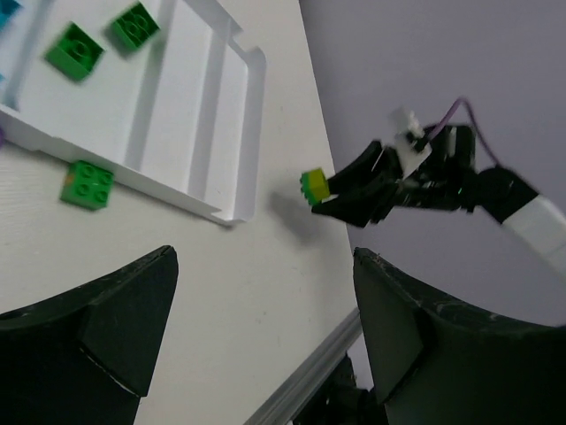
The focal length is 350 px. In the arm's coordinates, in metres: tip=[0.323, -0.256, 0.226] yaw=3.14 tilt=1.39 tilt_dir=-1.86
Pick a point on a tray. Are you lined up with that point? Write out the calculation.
Tray: pixel (205, 106)
Going straight down, the gripper lands at: (40, 290)
Gap right in the picture ≈ 0.129 m
Gap up in the picture ≈ 0.238 m
Picture right, in the arm's axes = (cos(yaw), sin(yaw)) = (cos(3.14), sin(3.14)) = (-1.000, 0.002)
Picture up, in the arm's axes = (-sin(yaw), cos(yaw)) = (-0.002, -1.000)
Move = gap right * picture right + gap up * picture up = 0.129 * (-1.000, 0.002) + 0.238 * (-0.002, -1.000) = (-0.129, -0.238) m
Goal = tip + move = (0.323, -0.256) + (-0.129, -0.238) = (0.194, -0.494) m
Length of the move = sqrt((-0.129)^2 + (-0.238)^2) = 0.271 m
Lined up (within 0.02 m)? 0.271 >= 0.02, so no
